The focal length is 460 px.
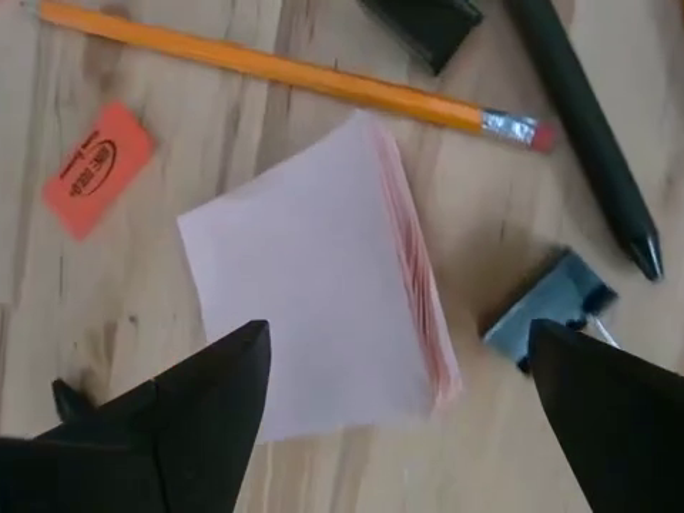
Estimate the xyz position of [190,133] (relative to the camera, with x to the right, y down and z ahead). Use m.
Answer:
(-0.050, -0.041, 0.156)

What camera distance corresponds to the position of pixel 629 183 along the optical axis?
115 millimetres

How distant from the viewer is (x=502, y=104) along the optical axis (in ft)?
0.422

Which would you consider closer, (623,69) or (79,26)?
(623,69)

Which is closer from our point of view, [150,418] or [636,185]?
[150,418]

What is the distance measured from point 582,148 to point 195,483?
11.8 cm

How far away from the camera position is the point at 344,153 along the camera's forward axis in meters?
0.142

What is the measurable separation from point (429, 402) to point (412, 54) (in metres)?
0.102

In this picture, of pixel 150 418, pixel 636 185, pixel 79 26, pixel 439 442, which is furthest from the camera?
pixel 79 26

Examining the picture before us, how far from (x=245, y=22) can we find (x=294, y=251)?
2.98 inches

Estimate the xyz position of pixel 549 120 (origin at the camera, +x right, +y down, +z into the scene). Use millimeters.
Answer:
(58, -38, 125)

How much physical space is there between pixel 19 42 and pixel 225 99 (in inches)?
3.49

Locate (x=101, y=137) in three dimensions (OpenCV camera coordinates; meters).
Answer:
(-0.082, -0.041, 0.160)

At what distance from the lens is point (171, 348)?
6.33 inches

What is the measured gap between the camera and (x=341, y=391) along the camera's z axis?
14.4 cm

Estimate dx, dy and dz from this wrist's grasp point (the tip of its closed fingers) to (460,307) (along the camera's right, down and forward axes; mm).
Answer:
(19, -4, 25)

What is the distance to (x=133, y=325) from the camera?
165mm

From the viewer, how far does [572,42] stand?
0.124 metres

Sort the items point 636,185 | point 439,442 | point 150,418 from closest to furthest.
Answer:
1. point 150,418
2. point 636,185
3. point 439,442

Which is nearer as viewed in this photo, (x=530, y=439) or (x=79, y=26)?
(x=530, y=439)

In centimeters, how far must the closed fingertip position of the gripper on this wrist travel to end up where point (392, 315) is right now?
3.0

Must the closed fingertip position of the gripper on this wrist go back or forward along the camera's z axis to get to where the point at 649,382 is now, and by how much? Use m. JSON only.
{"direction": "back", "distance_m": 0.039}

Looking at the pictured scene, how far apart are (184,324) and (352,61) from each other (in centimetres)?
10.1

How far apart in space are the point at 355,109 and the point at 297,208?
35 millimetres

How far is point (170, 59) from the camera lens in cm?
15.8

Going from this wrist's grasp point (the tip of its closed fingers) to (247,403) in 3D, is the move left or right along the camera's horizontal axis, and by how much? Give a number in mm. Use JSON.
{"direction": "left", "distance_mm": 34}

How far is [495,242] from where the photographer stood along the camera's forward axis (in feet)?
0.427
